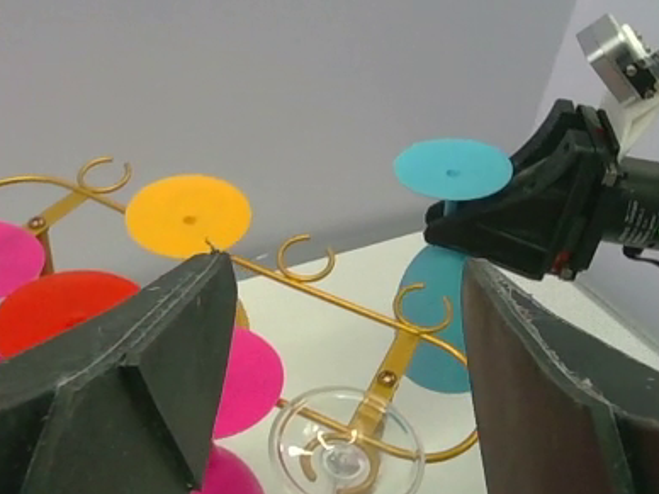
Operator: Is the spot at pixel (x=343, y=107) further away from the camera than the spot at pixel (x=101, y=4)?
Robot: yep
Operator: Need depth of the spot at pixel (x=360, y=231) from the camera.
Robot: ~100.5 centimetres
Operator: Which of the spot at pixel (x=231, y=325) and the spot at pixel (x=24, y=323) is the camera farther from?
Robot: the spot at pixel (x=24, y=323)
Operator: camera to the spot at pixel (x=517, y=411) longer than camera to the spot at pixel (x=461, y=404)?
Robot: nope
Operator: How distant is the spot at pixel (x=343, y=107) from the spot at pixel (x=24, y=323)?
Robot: ~57.6 centimetres
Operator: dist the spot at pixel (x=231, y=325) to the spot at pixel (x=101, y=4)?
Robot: ~55.5 centimetres
